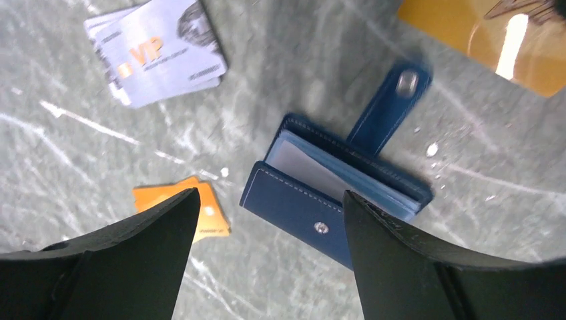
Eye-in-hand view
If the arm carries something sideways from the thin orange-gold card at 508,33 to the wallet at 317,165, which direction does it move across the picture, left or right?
left
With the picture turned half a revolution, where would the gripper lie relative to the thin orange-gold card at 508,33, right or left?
right
